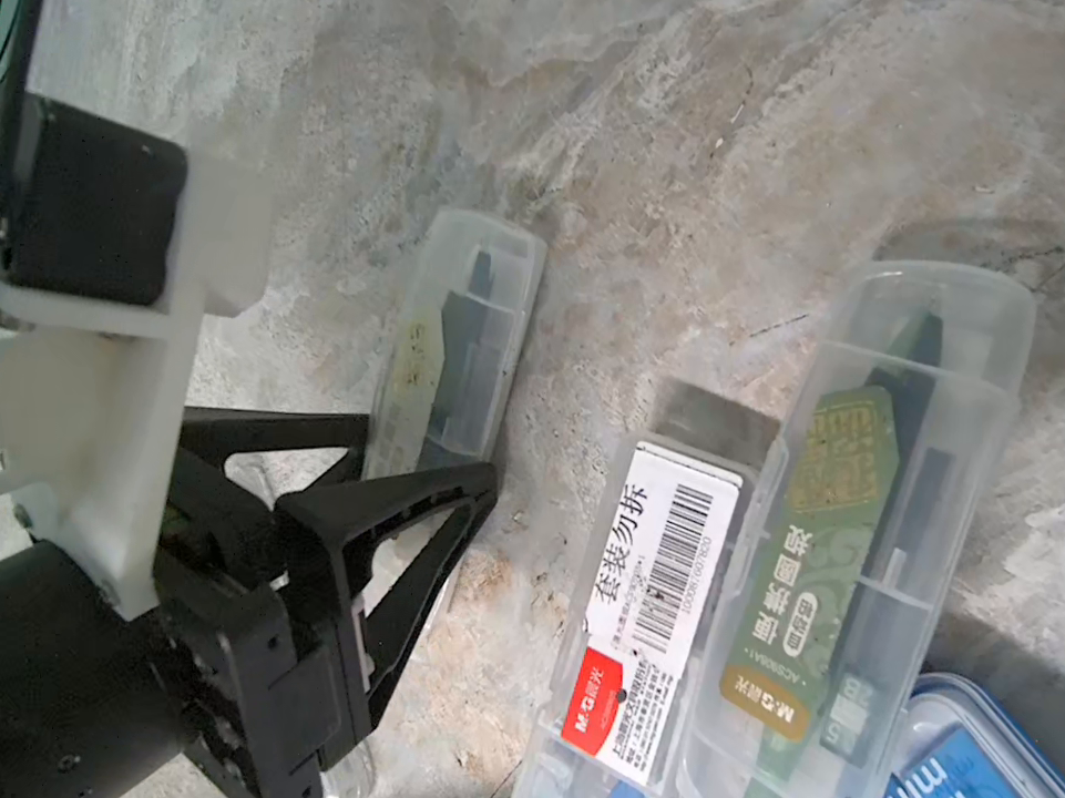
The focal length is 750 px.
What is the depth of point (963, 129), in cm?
17.5
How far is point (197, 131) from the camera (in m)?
0.342
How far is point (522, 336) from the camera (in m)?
0.240
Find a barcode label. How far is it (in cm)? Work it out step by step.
Location: (676, 505)
Edges: (598, 759), (688, 458)
Apparent span = sqrt((688 - 598)**2 + (759 - 458)**2) = 314 px
True span ~ 7.7 cm
Depth = focal length * true span / apparent span = 750 * 7.7 / 314 = 18.4 cm
